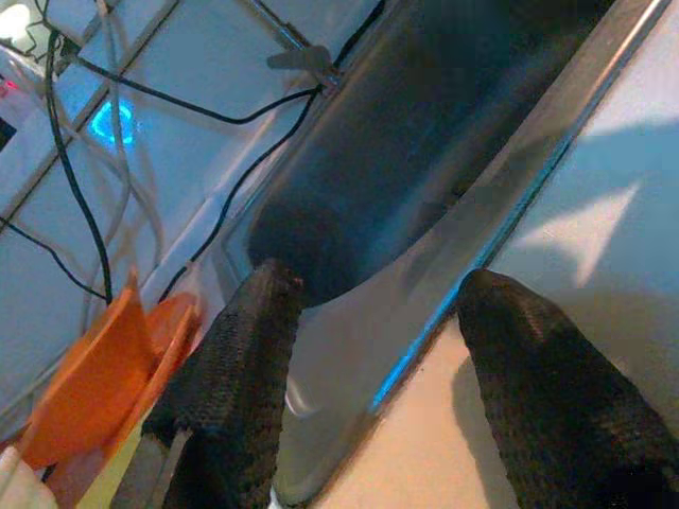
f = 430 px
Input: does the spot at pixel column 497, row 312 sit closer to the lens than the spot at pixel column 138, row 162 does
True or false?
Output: true
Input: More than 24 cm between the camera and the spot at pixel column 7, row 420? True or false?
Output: true
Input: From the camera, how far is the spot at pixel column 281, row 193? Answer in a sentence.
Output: Along the camera's viewing axis, the spot at pixel column 281, row 193 is 48.6 cm out.
